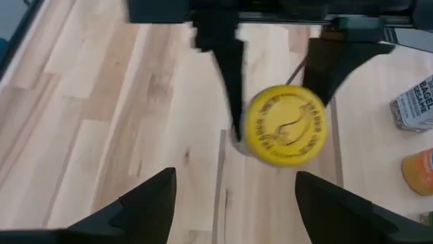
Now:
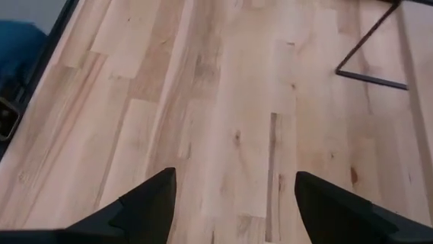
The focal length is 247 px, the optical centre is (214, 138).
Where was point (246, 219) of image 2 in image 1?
[193, 234]
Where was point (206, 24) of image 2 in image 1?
[162, 43]
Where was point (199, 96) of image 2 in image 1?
[152, 115]
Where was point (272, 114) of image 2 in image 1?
[222, 131]
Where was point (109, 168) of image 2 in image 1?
[58, 188]
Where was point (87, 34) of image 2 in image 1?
[41, 55]
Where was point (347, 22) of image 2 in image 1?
[298, 41]
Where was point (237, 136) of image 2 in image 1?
[186, 154]
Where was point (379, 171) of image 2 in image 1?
hidden
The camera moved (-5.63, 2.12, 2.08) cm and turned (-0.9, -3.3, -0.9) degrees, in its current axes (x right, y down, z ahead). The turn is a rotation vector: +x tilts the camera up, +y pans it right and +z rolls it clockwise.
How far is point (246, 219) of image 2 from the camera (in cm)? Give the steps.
In image 1: (193, 234)
Lens distortion: small
Corrected for the turn = (193, 234) rotated by (0.9, 3.3, 0.9) degrees = (206, 229)
Disparity in x = 206 - 246 = -40 px
Pixels from centre = 206 - 214 = -8 px
Depth = (focal length * move right - pixels from centre * move ahead) / disparity = (247 * (-5.63) - (-8) * 2.08) / (-40) = (-1390.61 - (-16.64)) / (-40) = -1373.97 / (-40) = 34.3 cm
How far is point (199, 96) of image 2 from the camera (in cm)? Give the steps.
In image 1: (152, 115)
Lens distortion: small
Corrected for the turn = (152, 115) rotated by (0.9, 3.3, 0.9) degrees = (167, 111)
Disparity in x = 167 - 199 = -32 px
Pixels from centre = 167 - 214 = -47 px
Depth = (focal length * move right - pixels from centre * move ahead) / disparity = (247 * (-5.63) - (-47) * 2.08) / (-32) = (-1390.61 - (-97.76)) / (-32) = -1292.85 / (-32) = 40.4 cm
